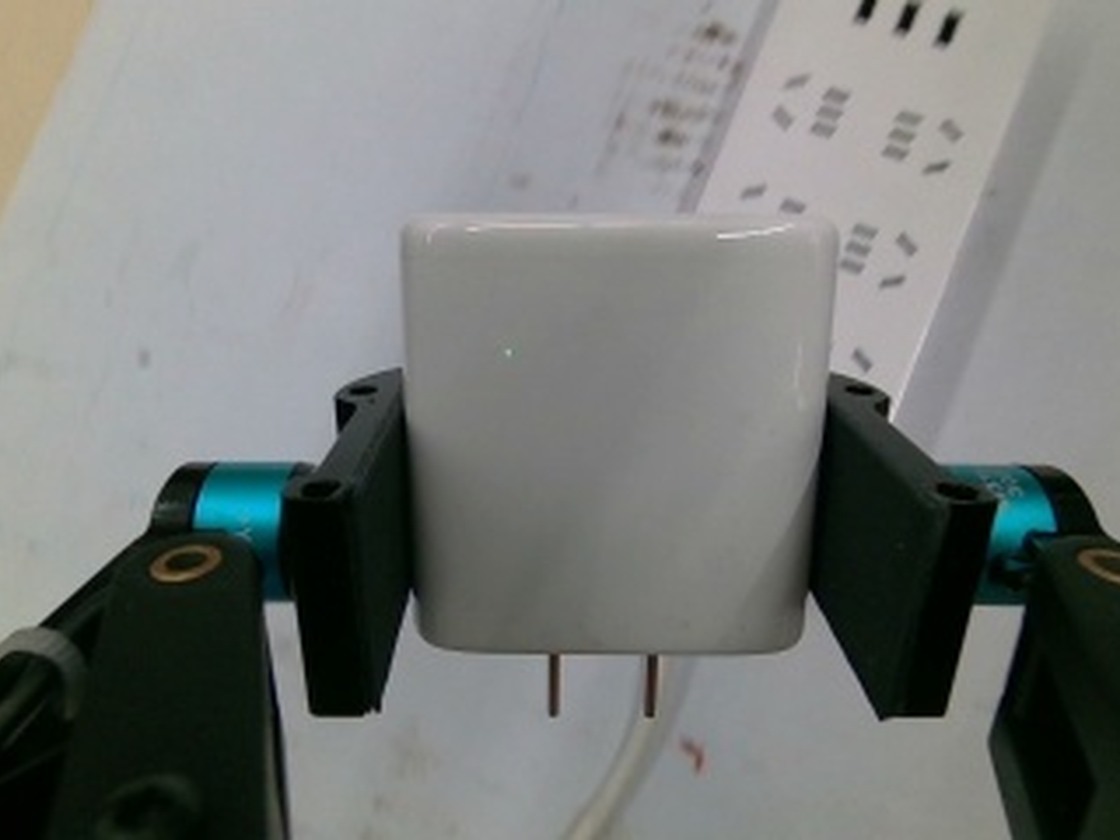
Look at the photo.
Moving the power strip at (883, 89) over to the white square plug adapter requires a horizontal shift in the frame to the left.
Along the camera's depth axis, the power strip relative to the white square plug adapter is farther.
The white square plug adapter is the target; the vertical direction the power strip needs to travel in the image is down.
